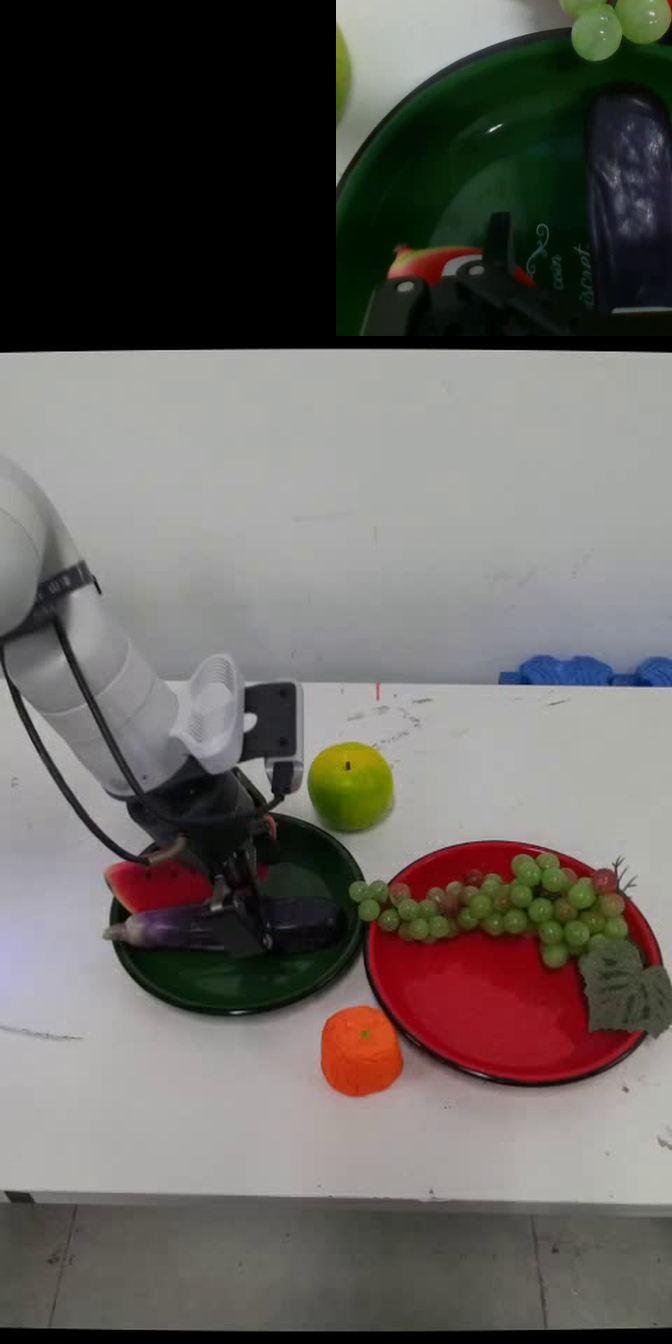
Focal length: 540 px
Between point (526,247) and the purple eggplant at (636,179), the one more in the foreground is the purple eggplant at (636,179).
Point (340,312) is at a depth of 22.1 cm.
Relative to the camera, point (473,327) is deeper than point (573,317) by 2.1 cm.
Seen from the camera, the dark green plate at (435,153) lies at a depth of 23.4 cm.
